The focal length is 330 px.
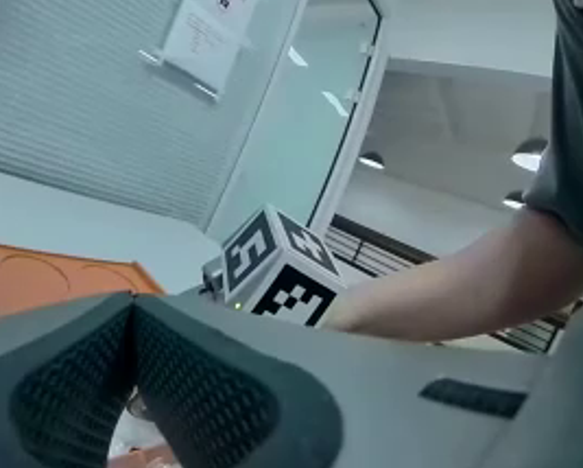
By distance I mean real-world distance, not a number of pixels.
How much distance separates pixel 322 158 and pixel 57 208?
167.3cm

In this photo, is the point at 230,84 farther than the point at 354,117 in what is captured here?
No

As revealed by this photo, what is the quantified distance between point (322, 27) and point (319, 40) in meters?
0.07

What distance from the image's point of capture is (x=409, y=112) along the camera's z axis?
629.3 cm

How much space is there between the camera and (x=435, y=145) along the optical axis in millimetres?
6926

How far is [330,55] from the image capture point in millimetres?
1762

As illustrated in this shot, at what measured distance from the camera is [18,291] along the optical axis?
0.26 m

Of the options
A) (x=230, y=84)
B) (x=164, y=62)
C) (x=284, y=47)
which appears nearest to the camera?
(x=164, y=62)

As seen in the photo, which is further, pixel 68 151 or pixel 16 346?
pixel 68 151

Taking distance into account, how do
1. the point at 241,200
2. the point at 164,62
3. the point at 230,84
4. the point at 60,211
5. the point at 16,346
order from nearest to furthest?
the point at 16,346, the point at 60,211, the point at 164,62, the point at 230,84, the point at 241,200

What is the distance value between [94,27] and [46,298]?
80.6 cm

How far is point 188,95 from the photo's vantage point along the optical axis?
1.05m

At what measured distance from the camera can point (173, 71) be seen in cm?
95.7

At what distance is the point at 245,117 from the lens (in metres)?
1.34

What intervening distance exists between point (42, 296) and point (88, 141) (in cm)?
73.3

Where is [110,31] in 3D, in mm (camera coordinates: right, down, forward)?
(-482, -568, 717)

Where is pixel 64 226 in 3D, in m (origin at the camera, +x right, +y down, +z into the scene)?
(-0.464, 0.011, 0.597)

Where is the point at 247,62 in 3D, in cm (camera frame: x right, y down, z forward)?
(-13.5, -67.2, 121.8)

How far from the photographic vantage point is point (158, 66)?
0.90 m

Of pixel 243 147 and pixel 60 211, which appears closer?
pixel 60 211

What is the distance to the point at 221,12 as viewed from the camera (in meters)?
1.00

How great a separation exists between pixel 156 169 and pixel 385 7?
6.349ft

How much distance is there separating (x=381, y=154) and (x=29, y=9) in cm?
727.8
